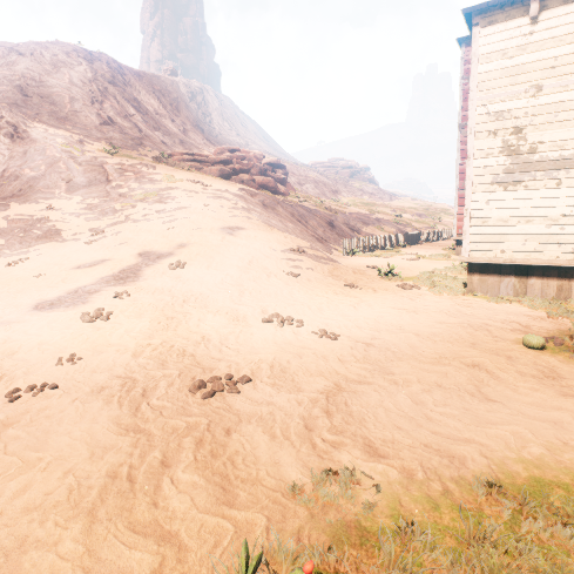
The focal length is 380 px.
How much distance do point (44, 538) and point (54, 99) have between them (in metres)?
41.5

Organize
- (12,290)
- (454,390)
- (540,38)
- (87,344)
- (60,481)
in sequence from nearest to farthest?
1. (60,481)
2. (454,390)
3. (87,344)
4. (540,38)
5. (12,290)

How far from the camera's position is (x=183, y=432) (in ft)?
12.0

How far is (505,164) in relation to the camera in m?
9.56

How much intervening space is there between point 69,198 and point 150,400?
19.4m

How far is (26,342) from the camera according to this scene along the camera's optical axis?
6270 mm

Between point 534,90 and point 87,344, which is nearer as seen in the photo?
point 87,344

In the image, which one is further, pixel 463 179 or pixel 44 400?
pixel 463 179

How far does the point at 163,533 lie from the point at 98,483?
30.8 inches

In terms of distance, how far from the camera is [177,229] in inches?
608

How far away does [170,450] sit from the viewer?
337 centimetres

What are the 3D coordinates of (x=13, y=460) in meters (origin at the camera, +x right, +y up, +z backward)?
(-2.35, -1.48, -3.14)

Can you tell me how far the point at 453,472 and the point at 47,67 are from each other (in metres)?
48.1

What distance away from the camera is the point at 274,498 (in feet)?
9.34

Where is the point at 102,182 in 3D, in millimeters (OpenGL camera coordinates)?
(-10941, 6194, -21224)

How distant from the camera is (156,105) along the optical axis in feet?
174

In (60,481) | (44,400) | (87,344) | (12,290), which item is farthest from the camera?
(12,290)

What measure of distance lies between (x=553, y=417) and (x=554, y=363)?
1811mm

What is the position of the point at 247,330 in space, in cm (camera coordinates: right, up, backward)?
(-77, -79, -697)

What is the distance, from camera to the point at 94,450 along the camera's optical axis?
3358mm

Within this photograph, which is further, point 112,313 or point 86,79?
point 86,79

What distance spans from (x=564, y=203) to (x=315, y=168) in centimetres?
6506

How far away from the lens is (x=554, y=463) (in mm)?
3416
